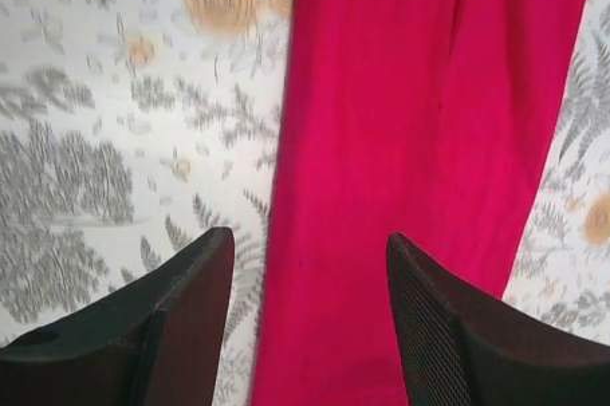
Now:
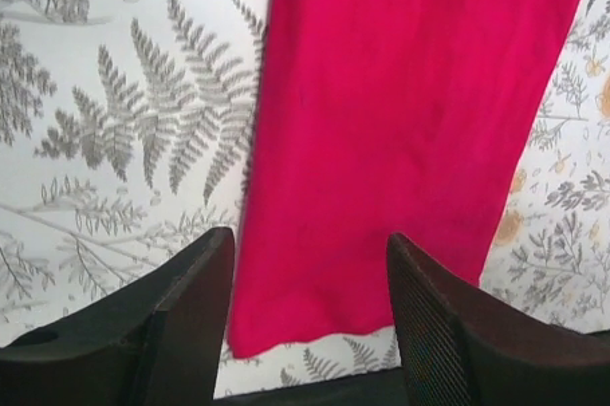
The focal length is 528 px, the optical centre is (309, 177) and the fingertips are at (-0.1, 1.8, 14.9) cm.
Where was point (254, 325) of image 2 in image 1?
out of view
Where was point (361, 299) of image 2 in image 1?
out of view
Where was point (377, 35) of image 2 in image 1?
[363, 206]
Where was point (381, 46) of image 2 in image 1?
[367, 213]
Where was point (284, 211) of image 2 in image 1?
[290, 349]
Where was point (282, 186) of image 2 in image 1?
[287, 330]
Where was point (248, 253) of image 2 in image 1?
[260, 384]
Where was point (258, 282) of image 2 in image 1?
out of view
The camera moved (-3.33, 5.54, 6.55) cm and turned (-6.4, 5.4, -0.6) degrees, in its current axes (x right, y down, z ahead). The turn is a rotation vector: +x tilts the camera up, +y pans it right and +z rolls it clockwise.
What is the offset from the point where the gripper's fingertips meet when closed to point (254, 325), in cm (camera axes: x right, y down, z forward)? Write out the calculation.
Same point in image 1: out of view, so can't triangulate
Estimated depth ≈ 30.5 cm
Right of the camera = (x − centre x) × depth ÷ focal length = (254 − 309) × 30.5 ÷ 528 = -3.2 cm
Down from the camera = (y − centre y) × depth ÷ focal length = (325 − 177) × 30.5 ÷ 528 = 8.5 cm
From the fingertips = (right, down, depth) − fingertips = (-3.2, 8.5, 30.5) − (-0.1, 1.8, 14.9) = (-3.1, 6.7, 15.6) cm
Between the fingers? no
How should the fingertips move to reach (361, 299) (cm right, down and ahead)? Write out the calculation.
Same point in image 1: out of view, so can't triangulate
Estimated depth ≈ 33.9 cm
Right of the camera = (x − centre x) × depth ÷ focal length = (361 − 309) × 33.9 ÷ 528 = 3.3 cm
Down from the camera = (y − centre y) × depth ÷ focal length = (299 − 177) × 33.9 ÷ 528 = 7.8 cm
From the fingertips = (right, down, depth) − fingertips = (3.3, 7.8, 33.9) − (-0.1, 1.8, 14.9) = (3.4, 6.0, 19.0) cm
Between the fingers? no
